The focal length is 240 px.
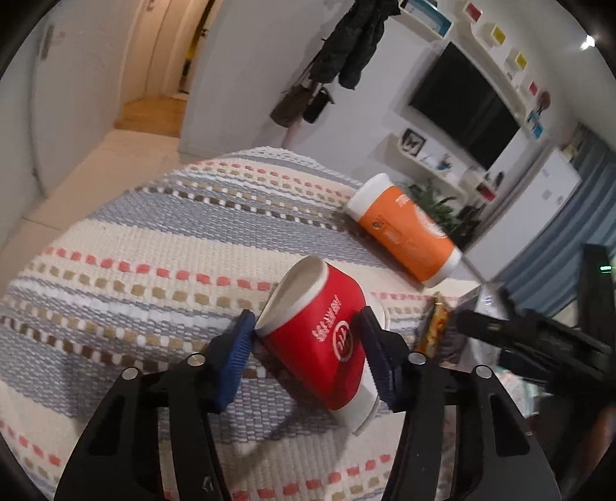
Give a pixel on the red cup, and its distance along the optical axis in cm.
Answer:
(323, 335), 10.0 cm

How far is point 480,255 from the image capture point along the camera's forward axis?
205.8 cm

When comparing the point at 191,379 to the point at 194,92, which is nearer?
the point at 191,379

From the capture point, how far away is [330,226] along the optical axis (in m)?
0.219

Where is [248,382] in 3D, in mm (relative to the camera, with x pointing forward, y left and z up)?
(106, 31, -65)

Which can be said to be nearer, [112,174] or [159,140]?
[112,174]

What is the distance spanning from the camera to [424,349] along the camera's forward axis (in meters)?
0.169

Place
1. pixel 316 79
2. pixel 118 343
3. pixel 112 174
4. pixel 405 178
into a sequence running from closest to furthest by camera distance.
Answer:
pixel 118 343 → pixel 316 79 → pixel 112 174 → pixel 405 178

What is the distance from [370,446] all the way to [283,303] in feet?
0.349

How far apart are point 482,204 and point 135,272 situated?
106.42 inches

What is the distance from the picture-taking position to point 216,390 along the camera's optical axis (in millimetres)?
65

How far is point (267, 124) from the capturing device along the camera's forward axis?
134.4cm

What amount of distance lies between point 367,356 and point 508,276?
9.855ft

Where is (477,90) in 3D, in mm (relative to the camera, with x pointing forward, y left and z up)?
(1056, -1232, 1191)

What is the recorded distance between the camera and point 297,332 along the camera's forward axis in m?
0.098

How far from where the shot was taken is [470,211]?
6.465 ft

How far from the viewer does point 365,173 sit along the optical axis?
5.571 feet

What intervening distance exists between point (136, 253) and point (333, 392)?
13.5 centimetres
